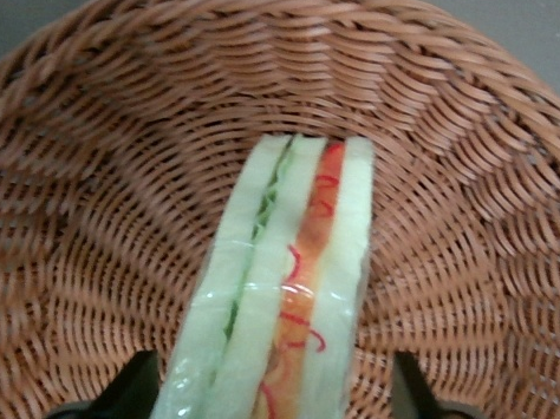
pixel 396,141 z-depth ... 20 centimeters.
pixel 287,404 camera range ... 12 centimeters.
straight-line distance pixel 183,184 to pixel 396,141 ... 10 centimeters.
pixel 499,394 camera range ... 20 centimeters.
straight-line distance pixel 499,394 to pixel 199,215 ... 16 centimeters.
